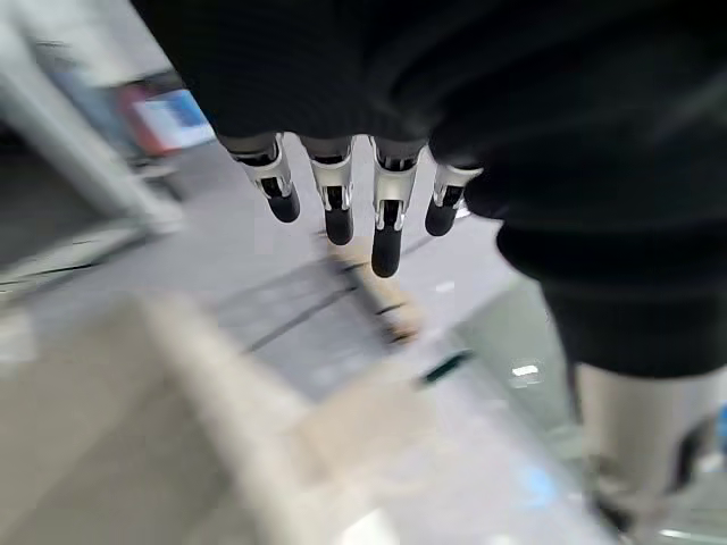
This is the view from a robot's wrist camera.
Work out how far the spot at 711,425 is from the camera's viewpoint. approximately 0.122 metres
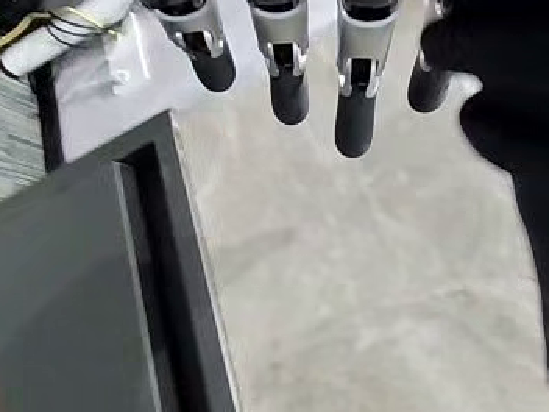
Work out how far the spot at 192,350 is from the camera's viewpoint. approximately 0.302 metres
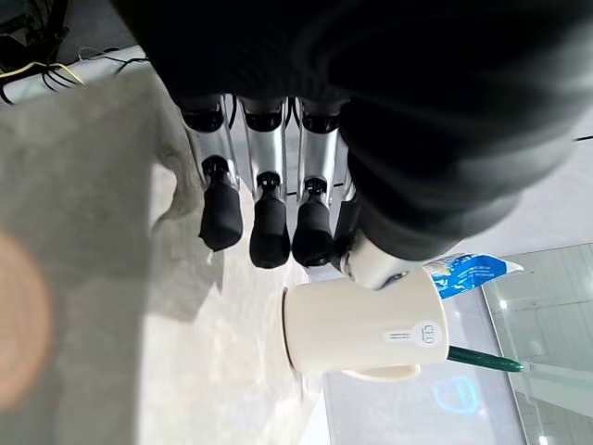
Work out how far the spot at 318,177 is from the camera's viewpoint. approximately 0.136 metres
